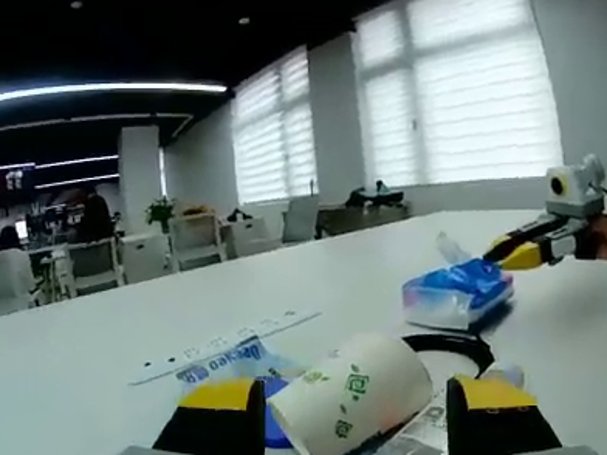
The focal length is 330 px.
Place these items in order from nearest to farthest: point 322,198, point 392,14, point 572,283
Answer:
point 572,283, point 392,14, point 322,198

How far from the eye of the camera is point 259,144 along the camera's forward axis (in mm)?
4117

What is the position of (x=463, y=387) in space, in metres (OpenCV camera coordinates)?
(0.049, 0.052, 0.087)

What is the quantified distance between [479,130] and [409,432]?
7.934 feet

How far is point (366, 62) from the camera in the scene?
2734mm

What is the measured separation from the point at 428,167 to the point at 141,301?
90.69 inches

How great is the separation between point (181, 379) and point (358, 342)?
0.650 ft

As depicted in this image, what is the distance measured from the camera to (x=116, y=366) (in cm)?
35.5

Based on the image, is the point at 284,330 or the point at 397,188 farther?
the point at 397,188

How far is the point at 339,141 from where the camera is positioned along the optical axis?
305.1 cm

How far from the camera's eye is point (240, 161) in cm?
450.9

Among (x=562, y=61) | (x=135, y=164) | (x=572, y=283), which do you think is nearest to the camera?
(x=572, y=283)

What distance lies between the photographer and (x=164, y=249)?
2817 millimetres

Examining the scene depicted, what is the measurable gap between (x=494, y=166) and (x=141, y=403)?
7.844 feet

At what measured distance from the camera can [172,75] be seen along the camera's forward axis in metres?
3.680

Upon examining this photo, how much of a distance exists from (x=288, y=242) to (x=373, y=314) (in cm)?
248.0

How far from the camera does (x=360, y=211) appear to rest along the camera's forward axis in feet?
8.036

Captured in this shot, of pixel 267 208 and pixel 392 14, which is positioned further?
pixel 267 208

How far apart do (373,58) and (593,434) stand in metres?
3.085

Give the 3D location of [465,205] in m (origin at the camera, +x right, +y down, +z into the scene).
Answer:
(1.189, -0.169, 2.218)

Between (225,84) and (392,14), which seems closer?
(392,14)

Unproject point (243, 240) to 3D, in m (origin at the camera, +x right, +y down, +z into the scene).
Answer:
(-0.597, 0.130, 3.239)

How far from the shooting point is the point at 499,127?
1.942 meters
